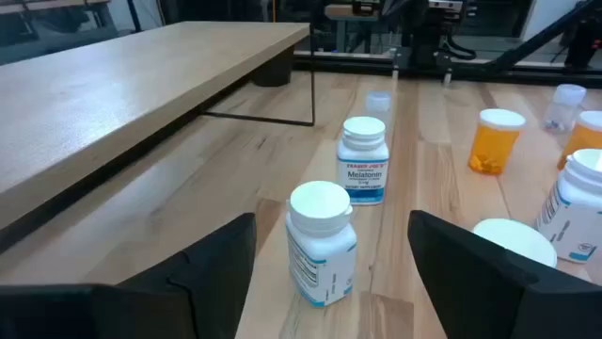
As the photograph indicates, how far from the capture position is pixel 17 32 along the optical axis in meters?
2.396

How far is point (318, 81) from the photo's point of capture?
66.4cm

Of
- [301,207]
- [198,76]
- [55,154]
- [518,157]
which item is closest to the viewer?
[55,154]

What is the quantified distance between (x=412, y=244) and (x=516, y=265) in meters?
0.040

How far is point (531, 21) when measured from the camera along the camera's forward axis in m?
3.125

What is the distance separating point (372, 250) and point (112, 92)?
231 millimetres

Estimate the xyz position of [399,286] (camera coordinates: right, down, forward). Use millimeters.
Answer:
(75, 89, 238)

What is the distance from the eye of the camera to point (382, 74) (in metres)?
0.692

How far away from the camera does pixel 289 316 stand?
220mm

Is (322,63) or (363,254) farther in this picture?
(322,63)

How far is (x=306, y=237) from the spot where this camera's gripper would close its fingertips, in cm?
9.1

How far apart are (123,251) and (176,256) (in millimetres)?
250

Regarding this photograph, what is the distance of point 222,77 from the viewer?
0.724 feet

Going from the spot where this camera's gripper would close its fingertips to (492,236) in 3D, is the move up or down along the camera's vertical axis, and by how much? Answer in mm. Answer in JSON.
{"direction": "down", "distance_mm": 21}

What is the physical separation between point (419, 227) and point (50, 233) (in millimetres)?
355

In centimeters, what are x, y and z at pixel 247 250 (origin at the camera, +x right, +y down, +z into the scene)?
(-1.7, 2.4, 9.3)

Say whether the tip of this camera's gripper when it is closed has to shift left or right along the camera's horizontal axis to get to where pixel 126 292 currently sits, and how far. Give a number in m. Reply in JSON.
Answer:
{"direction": "left", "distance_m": 0.035}

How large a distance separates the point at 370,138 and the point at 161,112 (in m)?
0.175

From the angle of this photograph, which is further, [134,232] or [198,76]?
[134,232]

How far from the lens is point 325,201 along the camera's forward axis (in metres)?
0.196

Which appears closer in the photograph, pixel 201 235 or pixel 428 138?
pixel 201 235

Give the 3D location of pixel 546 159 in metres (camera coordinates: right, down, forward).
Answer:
(0.308, -0.017, 0.381)

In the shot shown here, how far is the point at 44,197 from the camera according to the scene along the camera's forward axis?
116 mm

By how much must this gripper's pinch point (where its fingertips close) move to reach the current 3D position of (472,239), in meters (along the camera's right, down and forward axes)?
(0.034, -0.001, -0.030)

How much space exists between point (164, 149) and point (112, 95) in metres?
0.262

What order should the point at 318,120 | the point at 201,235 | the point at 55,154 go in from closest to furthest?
the point at 55,154 → the point at 201,235 → the point at 318,120

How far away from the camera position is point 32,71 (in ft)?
0.772
